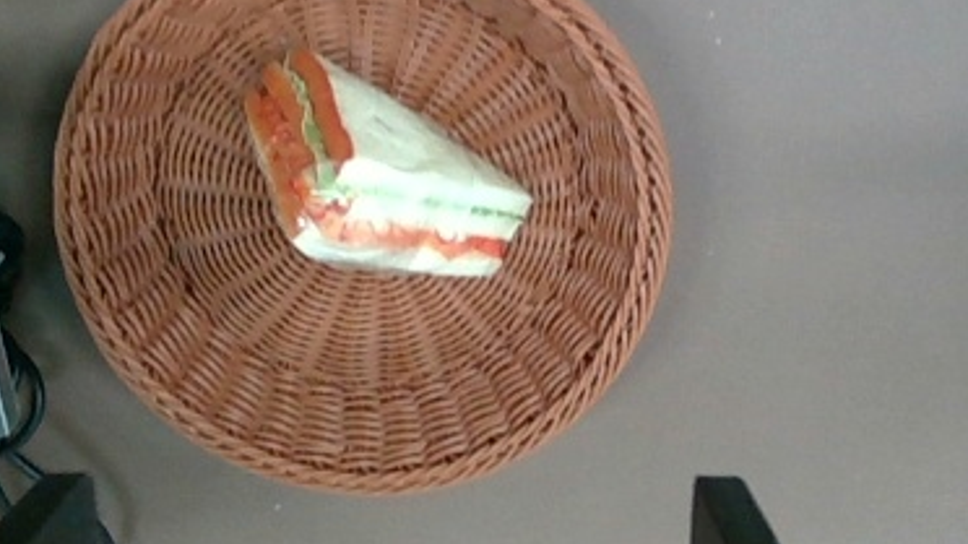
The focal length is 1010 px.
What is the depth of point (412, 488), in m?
0.516
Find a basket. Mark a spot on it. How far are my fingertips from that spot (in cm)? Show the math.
Where the fingertips would meet: at (403, 490), depth ~ 16.3 cm
Basket: at (160, 339), depth ~ 51.1 cm
Ahead = object depth - fingertip depth = 51.1 - 16.3 = 34.8 cm
Right of the fingertips ~ -14.9 cm
Down from the fingertips ~ 3.5 cm
Straight-line distance = sqrt(ahead**2 + right**2 + down**2) = sqrt(34.8**2 + (-14.9)**2 + 3.5**2) = 38.0 cm
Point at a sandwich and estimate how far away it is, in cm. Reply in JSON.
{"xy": [373, 175], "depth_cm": 39.8}
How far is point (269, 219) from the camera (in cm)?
51.2
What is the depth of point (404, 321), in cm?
53.4
